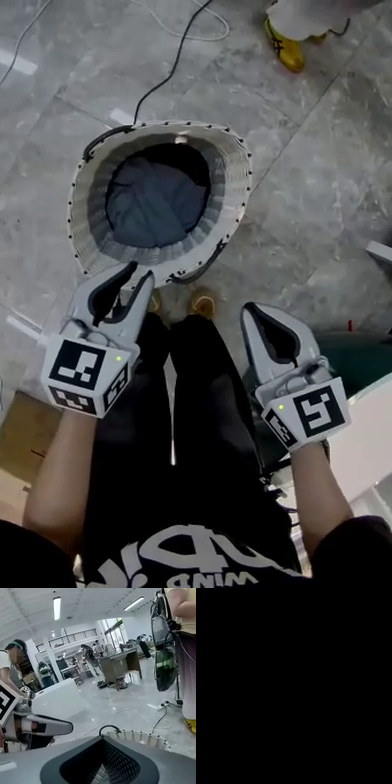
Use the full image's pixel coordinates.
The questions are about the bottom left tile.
| larger camera distance the surface at (116, 661) or the basket @ (140, 737) | The surface at (116, 661). |
| nearer the camera, the surface at (40, 723) or the surface at (172, 709) | The surface at (40, 723). |
| distance from camera to the surface at (158, 711) | 1.01 m. |
